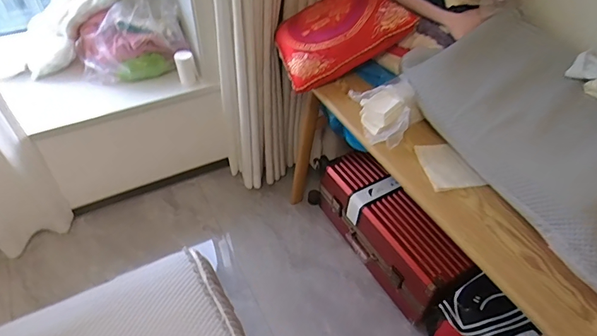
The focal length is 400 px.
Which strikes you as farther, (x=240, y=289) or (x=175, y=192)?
(x=175, y=192)

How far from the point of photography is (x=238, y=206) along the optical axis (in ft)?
5.65

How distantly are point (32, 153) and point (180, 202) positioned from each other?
22.75 inches

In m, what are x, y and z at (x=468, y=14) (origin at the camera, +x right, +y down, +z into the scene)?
(0.480, -0.432, 1.140)

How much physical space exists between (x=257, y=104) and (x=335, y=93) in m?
0.44

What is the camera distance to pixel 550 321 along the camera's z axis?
2.454ft

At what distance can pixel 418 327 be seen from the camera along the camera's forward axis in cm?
139.3

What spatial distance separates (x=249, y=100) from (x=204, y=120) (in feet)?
0.84

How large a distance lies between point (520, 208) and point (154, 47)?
1302 millimetres

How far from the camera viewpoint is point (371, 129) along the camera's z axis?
1.06 metres

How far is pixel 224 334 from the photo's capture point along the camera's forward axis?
2.883ft

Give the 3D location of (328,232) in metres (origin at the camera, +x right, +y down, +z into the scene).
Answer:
(0.126, 0.272, 1.702)

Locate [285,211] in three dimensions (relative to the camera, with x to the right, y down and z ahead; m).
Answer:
(-0.056, 0.187, 1.753)

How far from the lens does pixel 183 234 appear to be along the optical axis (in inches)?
65.70

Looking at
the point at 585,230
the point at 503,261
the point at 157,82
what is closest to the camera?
the point at 585,230

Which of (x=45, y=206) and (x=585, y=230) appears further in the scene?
(x=45, y=206)

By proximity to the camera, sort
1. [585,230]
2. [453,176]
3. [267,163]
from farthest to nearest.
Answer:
1. [267,163]
2. [453,176]
3. [585,230]

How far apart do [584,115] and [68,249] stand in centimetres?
170.8

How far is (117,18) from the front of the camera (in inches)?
57.43

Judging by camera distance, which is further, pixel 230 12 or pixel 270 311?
pixel 270 311

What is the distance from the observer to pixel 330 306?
58.27 inches

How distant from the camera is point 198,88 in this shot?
5.116ft

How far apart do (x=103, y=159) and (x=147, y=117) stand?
25.3 centimetres
